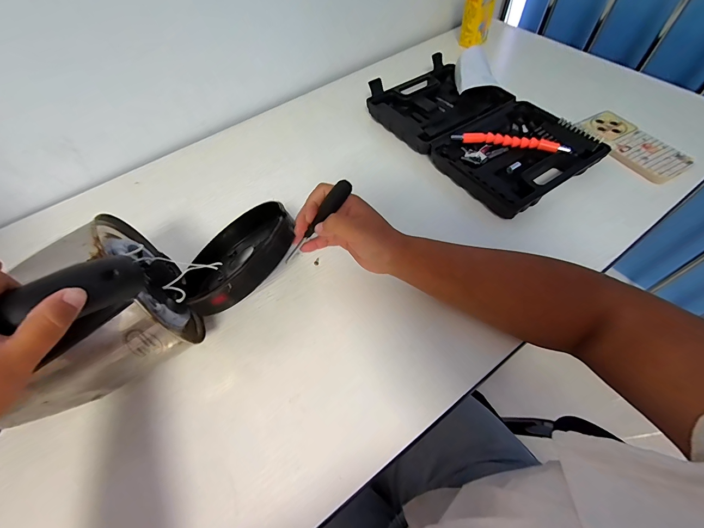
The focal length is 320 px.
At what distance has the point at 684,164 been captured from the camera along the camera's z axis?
1.593 feet

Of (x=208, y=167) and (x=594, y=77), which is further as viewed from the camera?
(x=594, y=77)

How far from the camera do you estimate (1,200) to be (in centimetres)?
48.9

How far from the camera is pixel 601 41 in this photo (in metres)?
0.906

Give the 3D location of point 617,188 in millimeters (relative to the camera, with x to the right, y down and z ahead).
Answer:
(412, -117, 500)

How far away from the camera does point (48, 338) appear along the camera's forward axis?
19.3 cm

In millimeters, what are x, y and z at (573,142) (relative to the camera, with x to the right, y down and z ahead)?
(340, -185, 493)

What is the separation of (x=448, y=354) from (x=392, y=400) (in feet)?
0.257

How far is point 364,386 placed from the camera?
0.352 metres

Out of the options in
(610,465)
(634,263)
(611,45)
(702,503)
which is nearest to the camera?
(702,503)

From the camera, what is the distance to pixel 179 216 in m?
0.496

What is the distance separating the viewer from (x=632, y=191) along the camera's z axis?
1.622 ft

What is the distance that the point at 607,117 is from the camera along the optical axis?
1.805ft

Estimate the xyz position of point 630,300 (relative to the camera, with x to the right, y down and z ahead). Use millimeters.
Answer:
(255, 33, 294)

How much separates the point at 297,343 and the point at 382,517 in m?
0.289

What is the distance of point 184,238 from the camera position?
47.0cm

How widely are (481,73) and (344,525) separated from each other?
75.4 cm

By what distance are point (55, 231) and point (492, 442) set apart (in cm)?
72.5

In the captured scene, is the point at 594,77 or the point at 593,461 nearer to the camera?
the point at 593,461

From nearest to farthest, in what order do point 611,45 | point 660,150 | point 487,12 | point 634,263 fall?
point 660,150
point 487,12
point 611,45
point 634,263

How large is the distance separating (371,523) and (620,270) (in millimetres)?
1150

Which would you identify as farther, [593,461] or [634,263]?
[634,263]

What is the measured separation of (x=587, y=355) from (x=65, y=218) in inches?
28.70
